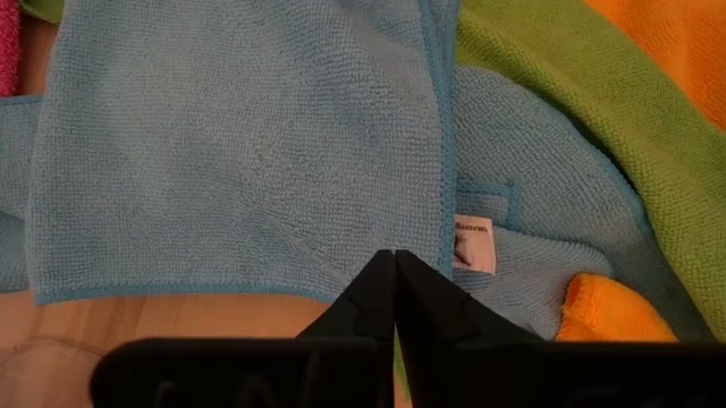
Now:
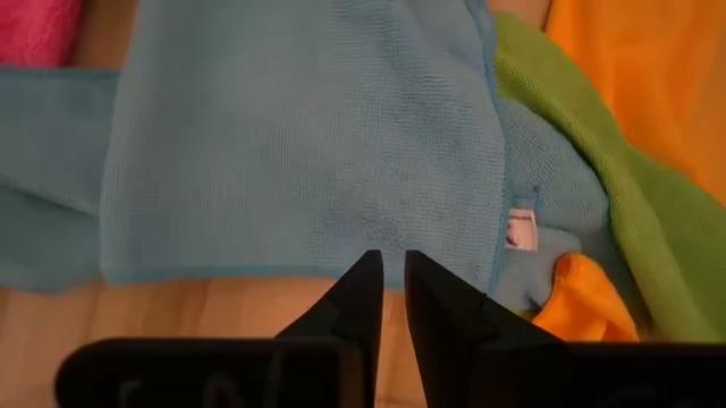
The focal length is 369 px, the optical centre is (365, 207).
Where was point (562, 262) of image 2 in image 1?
[571, 285]
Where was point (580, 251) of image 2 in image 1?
[608, 270]
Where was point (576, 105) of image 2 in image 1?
[602, 77]
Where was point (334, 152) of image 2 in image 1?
[246, 154]
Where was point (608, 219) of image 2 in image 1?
[649, 228]
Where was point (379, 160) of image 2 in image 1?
[293, 160]
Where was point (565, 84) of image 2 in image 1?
[582, 50]
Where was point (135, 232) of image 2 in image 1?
[58, 244]
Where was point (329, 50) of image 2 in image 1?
[241, 41]
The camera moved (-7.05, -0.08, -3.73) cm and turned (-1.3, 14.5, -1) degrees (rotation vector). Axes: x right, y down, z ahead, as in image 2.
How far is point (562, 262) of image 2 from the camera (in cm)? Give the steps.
Match in image 1: (571, 285)
Lens distortion: small
Without the rotation = (571, 285) rotated by (1.3, -14.5, 1) degrees = (460, 272)
Shift in x = 460 − 562 = -102 px
Pixels from centre = 460 − 365 = 95 px
Depth = (focal length × move right − pixels from centre × move ahead) / shift = (369 × (-7.05) − 95 × (-3.73)) / (-102) = (-2601.45 − (-354.35)) / (-102) = -2247.1 / (-102) = 22.0 cm
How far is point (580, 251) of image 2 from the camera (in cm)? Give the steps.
Match in image 1: (608, 270)
Lens distortion: small
Without the rotation = (608, 270) rotated by (1.3, -14.5, 1) degrees = (490, 257)
Shift in x = 490 − 580 = -90 px
Pixels from centre = 490 − 365 = 125 px
Depth = (focal length × move right − pixels from centre × move ahead) / shift = (369 × (-7.05) − 125 × (-3.73)) / (-90) = (-2601.45 − (-466.25)) / (-90) = -2135.2 / (-90) = 23.7 cm
